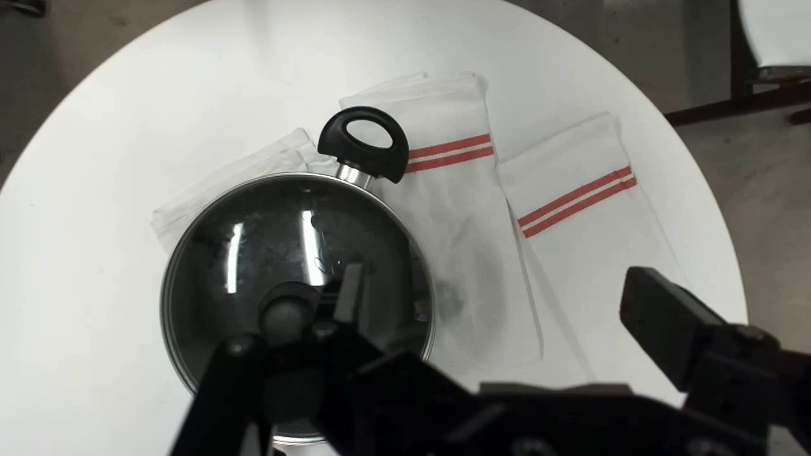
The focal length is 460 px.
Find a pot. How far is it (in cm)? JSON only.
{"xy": [300, 223], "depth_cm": 41.2}
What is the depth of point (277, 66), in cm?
50.8
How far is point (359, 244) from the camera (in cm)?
41.2
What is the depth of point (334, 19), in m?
0.51
